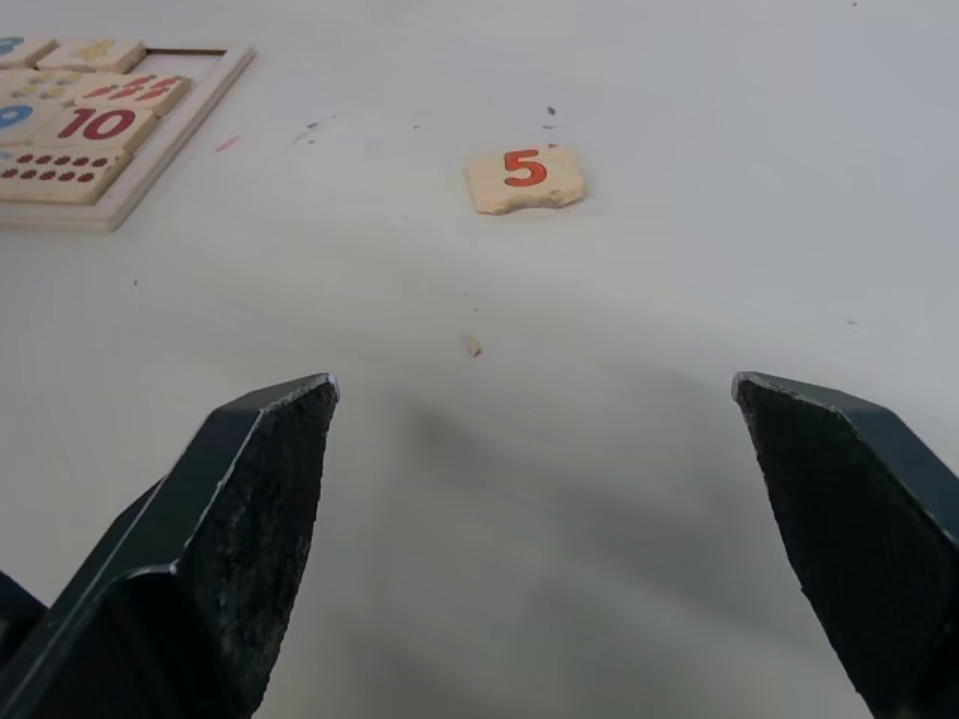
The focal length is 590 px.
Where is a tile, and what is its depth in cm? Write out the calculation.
Location: (541, 176)
Endpoints: (471, 191), (578, 170)
Span in pixels = sqrt((578 - 471)^2 + (191 - 170)^2) = 109 px
Physical span ≈ 3.7 cm
Depth = focal length * physical span / span in pixels = 590 * 3.7 / 109 = 20.0 cm
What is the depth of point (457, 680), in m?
0.098
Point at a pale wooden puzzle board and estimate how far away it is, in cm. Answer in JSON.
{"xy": [105, 216], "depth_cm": 18.3}
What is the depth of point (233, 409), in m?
0.075
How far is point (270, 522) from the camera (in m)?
0.073
